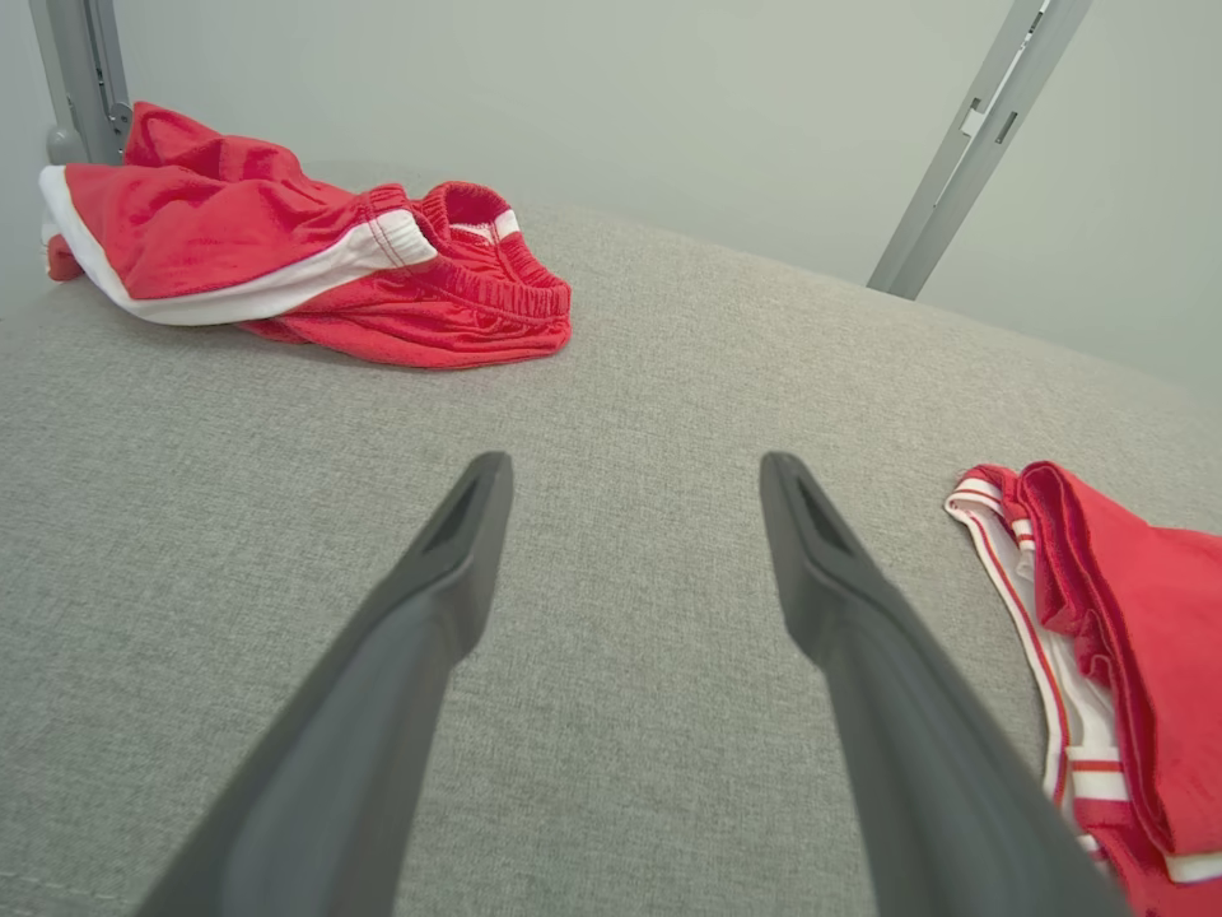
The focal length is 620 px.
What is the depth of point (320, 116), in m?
0.74
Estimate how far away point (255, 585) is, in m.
0.20
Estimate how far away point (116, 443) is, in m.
0.22
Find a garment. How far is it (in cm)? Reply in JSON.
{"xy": [381, 275], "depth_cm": 27.2}
